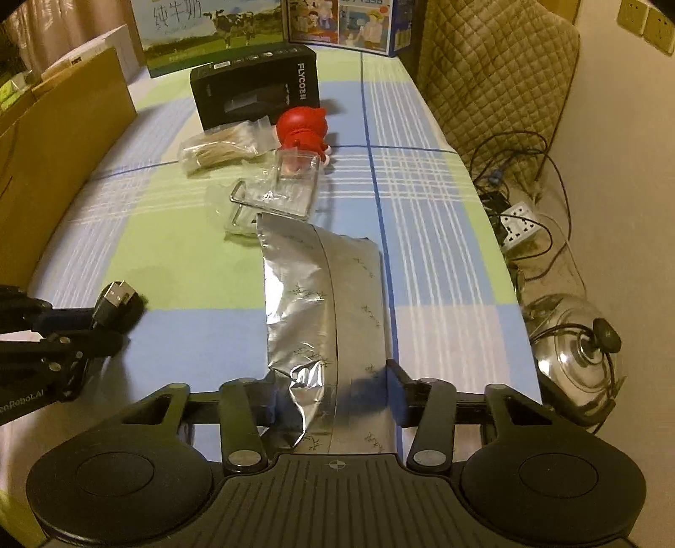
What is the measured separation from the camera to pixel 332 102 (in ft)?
1.085

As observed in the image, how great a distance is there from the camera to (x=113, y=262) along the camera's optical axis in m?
0.212

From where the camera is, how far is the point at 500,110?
0.574m

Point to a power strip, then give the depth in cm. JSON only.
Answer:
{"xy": [521, 225], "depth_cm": 56.3}

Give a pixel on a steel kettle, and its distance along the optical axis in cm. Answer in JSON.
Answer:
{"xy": [578, 362], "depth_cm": 32.1}

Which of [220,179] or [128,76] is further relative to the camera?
[128,76]

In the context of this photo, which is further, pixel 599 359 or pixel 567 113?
pixel 567 113

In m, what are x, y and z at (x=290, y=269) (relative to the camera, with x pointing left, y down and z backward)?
(0.020, -0.010, -0.135)

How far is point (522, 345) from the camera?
17.7 centimetres

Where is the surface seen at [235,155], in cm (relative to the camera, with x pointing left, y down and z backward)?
(9.5, -12.6, -26.1)

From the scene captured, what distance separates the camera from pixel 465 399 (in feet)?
0.274

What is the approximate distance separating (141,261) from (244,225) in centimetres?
9.2

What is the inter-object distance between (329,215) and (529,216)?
0.541 metres

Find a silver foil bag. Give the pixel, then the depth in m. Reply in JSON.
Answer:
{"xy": [324, 295], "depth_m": 0.131}

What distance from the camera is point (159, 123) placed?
1.074ft

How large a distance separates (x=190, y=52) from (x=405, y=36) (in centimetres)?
39.7

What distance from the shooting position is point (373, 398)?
121mm

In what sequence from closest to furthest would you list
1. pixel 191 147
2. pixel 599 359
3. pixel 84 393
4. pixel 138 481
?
pixel 138 481 < pixel 84 393 < pixel 191 147 < pixel 599 359

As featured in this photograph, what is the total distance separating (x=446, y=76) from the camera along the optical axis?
51.1cm
